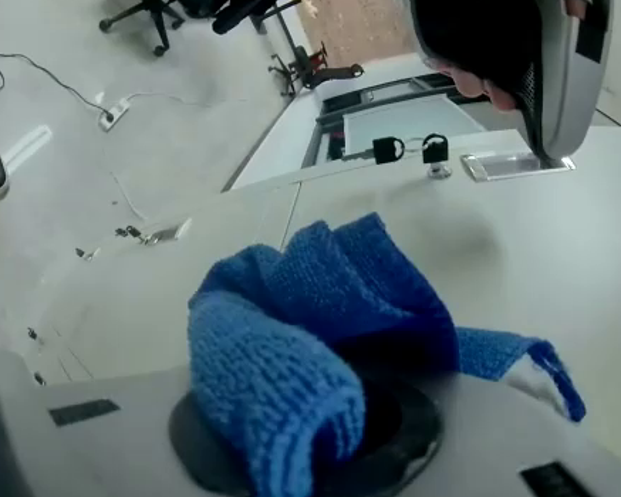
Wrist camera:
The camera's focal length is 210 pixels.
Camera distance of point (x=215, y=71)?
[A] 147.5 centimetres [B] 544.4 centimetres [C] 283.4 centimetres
A
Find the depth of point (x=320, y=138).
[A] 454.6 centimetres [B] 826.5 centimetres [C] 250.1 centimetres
C
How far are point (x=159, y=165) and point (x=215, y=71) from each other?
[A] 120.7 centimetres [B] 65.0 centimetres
A
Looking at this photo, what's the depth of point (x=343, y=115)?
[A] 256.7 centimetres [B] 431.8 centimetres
A
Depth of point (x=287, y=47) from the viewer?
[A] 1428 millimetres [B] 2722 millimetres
B
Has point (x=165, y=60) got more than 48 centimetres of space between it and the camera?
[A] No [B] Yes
B
